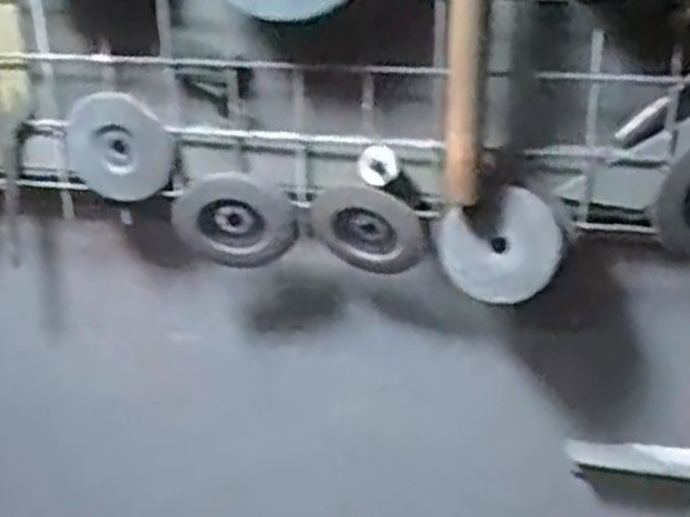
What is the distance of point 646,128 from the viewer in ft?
2.052

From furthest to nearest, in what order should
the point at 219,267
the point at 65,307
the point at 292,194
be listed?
the point at 65,307 > the point at 219,267 > the point at 292,194

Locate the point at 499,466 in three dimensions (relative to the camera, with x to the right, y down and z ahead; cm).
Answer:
(14.6, 19.7, 82.2)

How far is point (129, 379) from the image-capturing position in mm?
1023

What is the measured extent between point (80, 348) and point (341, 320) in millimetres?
360

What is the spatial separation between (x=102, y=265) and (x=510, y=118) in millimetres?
425

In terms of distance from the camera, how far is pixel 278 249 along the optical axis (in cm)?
74.0

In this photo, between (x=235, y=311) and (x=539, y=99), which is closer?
(x=539, y=99)

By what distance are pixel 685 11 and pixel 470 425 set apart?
16.01 inches

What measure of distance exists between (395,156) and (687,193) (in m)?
0.212

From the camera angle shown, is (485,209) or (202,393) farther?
(202,393)

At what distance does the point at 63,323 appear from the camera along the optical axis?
0.950 metres

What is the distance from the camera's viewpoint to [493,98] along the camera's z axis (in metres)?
0.634

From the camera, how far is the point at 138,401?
1047mm

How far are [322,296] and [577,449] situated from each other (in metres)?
0.262

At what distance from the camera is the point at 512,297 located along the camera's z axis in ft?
2.164

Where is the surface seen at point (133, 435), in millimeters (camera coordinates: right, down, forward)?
(-260, 218, 1080)

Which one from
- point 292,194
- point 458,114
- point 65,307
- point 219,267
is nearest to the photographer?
point 458,114

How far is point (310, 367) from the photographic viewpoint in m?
0.851

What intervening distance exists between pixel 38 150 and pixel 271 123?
8.36 inches

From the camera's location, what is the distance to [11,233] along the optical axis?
2.718 ft

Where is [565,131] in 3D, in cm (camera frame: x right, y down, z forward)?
(16.8, -9.7, 66.4)

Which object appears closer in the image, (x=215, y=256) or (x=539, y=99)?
(x=539, y=99)
